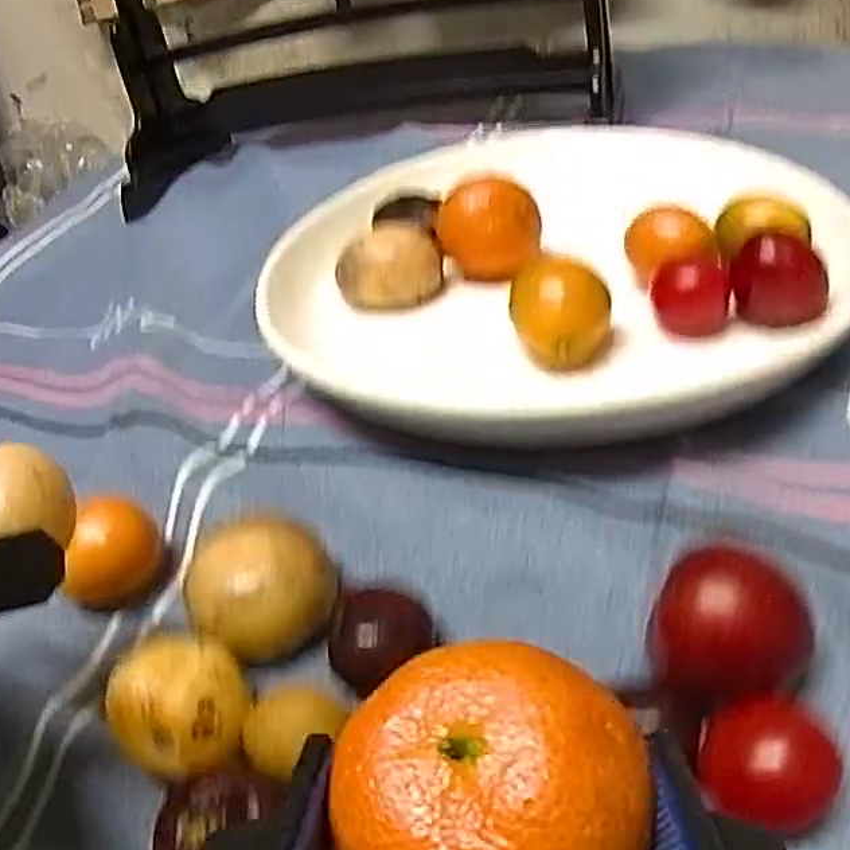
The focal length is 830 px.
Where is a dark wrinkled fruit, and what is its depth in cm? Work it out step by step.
Position in the image: (383, 623)
Opposite edges: (330, 663), (417, 601)
Size in pixels = sqrt((417 - 330)^2 + (663 - 601)^2) = 107 px
Real size: about 2.8 cm
Distance = focal length * real size / size in pixels = 830 * 2.8 / 107 = 21.7 cm
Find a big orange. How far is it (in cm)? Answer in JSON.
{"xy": [488, 787], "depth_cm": 9.6}
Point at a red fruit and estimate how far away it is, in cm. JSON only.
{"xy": [772, 769], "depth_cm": 16.2}
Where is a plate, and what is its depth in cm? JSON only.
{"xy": [443, 369], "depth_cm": 31.1}
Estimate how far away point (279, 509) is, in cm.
27.3
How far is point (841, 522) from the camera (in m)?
0.233
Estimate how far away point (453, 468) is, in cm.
27.3
